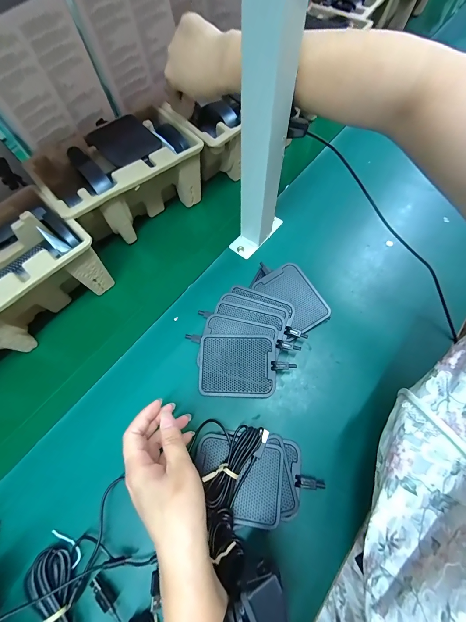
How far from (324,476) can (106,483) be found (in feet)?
0.84

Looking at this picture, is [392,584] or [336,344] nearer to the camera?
[392,584]

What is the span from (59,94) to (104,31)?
11.0 centimetres

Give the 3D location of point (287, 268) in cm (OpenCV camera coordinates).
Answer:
(8.1, -6.3, 39.0)

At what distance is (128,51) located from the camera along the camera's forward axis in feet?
1.36

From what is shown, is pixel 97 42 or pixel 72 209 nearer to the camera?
pixel 72 209

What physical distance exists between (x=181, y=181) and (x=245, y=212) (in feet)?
0.41

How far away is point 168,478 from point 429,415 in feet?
0.69

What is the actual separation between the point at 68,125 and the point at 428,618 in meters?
0.65

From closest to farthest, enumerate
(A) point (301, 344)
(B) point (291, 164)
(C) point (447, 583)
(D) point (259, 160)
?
(C) point (447, 583), (D) point (259, 160), (A) point (301, 344), (B) point (291, 164)

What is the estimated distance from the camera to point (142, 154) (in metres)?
0.39

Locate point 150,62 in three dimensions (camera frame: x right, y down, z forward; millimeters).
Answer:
(-140, -418, 443)

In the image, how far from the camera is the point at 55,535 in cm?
28.6

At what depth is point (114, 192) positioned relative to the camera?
35.5 cm

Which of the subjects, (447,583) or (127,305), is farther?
(127,305)

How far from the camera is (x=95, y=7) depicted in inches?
13.99

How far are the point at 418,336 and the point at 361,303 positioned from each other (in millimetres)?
88

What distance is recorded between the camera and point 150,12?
1.319ft

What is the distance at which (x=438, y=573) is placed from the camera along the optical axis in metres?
0.16

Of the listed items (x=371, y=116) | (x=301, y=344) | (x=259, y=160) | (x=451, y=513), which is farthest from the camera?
(x=301, y=344)

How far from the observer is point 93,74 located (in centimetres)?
39.6

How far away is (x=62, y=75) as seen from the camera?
372 millimetres

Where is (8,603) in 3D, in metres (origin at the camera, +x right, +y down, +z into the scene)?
(-0.227, 0.296, 0.266)
